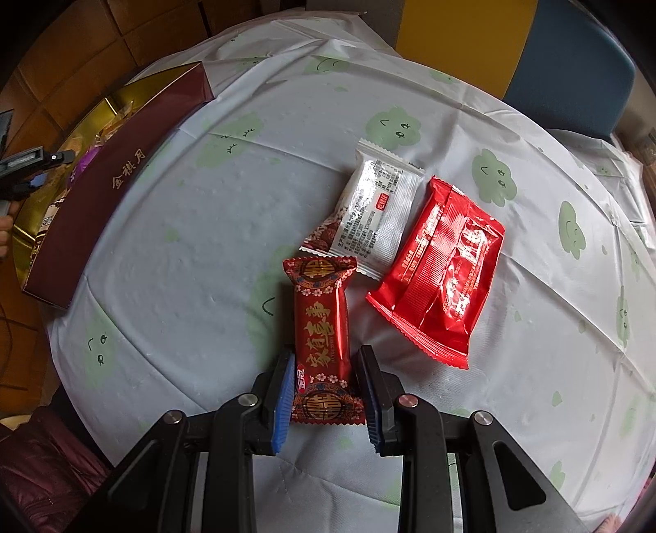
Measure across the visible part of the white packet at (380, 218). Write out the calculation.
True size ≈ 4.0 cm
Edge pixels: (339, 198), (403, 230)
Size in the image = √((403 − 339)² + (230 − 198)²) = 72 px
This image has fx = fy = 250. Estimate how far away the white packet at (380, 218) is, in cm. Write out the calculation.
Depth = focal length × true size ÷ size in the image = 250 × 4.0 ÷ 72 = 13.9 cm
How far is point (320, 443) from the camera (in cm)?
10.8
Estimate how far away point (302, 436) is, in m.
0.11
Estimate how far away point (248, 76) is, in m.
0.21
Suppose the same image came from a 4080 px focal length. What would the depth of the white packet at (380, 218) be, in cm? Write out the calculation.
Depth = focal length × true size ÷ size in the image = 4080 × 4.0 ÷ 72 = 226.7 cm
